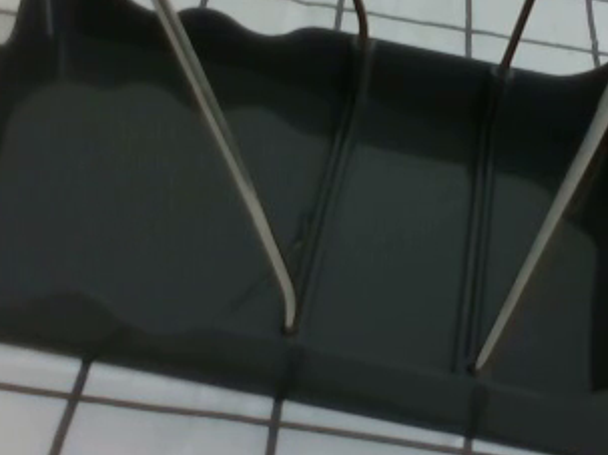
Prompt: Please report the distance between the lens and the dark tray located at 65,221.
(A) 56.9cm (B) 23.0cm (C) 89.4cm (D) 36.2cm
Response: (D) 36.2cm

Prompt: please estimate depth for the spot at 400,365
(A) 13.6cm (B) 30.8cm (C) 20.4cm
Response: (B) 30.8cm

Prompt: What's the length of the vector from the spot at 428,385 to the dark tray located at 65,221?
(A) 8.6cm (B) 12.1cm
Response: (B) 12.1cm

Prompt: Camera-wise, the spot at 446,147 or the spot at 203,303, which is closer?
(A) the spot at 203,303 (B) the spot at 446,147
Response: (A) the spot at 203,303

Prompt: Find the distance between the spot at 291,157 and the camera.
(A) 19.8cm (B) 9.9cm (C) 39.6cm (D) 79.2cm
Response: (C) 39.6cm

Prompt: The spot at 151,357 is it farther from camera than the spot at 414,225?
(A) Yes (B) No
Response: (B) No

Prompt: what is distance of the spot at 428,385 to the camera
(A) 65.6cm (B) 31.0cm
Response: (B) 31.0cm

